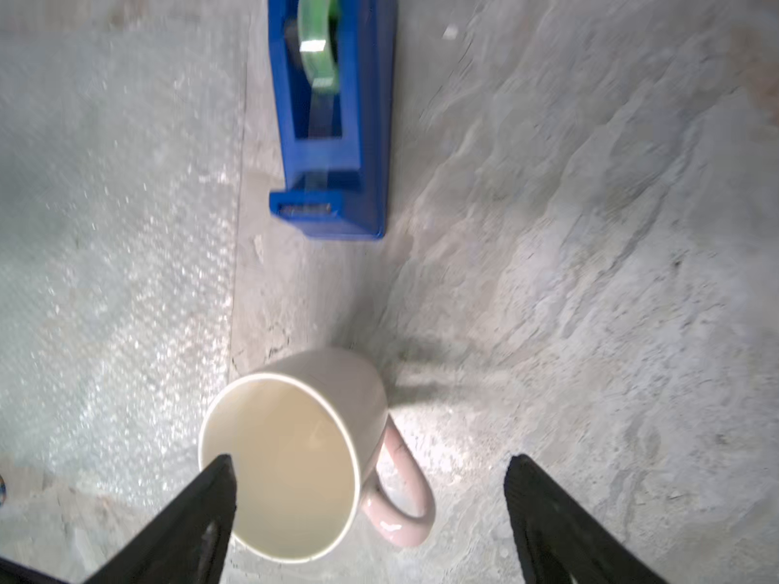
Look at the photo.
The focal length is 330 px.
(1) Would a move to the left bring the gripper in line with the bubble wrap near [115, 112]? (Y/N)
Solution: Y
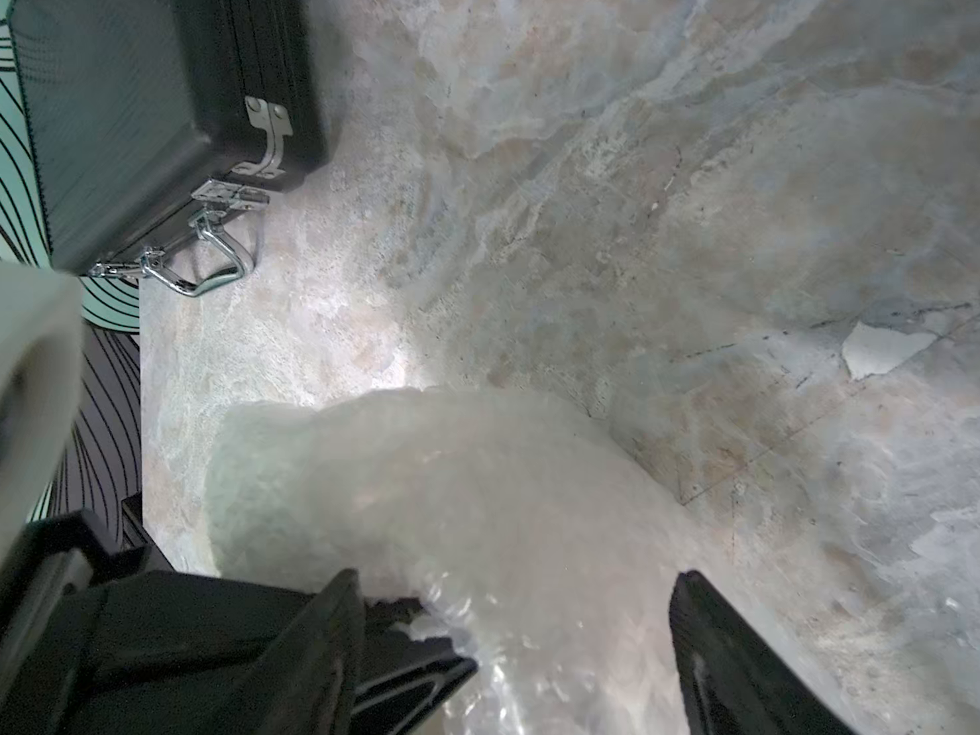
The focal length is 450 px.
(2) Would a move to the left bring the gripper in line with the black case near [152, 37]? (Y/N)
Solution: Y
